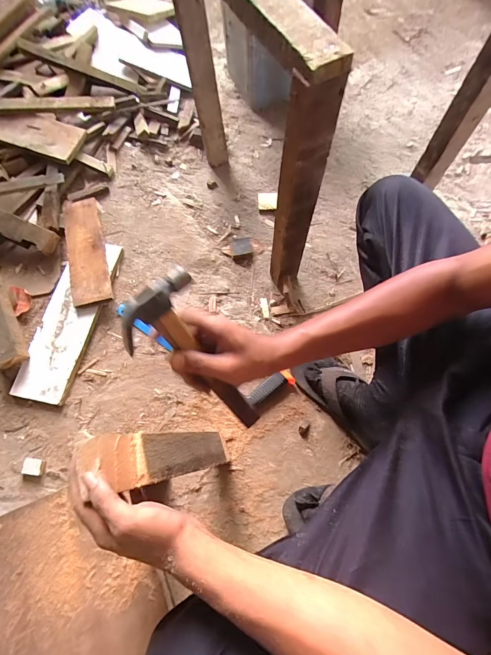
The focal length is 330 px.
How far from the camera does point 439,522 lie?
35.2 cm

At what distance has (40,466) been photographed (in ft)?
2.194

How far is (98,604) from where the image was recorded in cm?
41.6

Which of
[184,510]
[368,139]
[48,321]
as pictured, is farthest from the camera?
[368,139]

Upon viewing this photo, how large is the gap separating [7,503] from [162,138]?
3.348 feet

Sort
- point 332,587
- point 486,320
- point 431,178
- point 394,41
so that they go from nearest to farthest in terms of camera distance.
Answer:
1. point 332,587
2. point 486,320
3. point 431,178
4. point 394,41

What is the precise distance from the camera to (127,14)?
3.588 ft

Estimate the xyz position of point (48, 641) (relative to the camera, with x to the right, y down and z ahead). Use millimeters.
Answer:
(-243, 386, 405)

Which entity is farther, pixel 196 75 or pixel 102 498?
pixel 196 75

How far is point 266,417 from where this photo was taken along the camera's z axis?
696mm

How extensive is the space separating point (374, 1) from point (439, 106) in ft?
1.802

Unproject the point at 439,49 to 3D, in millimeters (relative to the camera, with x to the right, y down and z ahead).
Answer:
(706, -1008, 1194)

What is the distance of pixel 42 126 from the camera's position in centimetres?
92.0

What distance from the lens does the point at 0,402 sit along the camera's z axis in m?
0.726

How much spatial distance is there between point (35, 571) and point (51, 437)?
0.311 m

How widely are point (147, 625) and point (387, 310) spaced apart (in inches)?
19.09

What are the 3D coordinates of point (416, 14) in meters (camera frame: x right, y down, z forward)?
(0.651, -1.194, 1.253)

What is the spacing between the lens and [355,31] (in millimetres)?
1155

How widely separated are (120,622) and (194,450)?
215 millimetres

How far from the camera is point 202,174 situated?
0.978 meters

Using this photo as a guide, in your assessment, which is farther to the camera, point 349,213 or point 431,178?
point 349,213

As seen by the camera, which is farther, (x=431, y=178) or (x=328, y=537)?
(x=431, y=178)

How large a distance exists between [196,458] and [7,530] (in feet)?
0.880
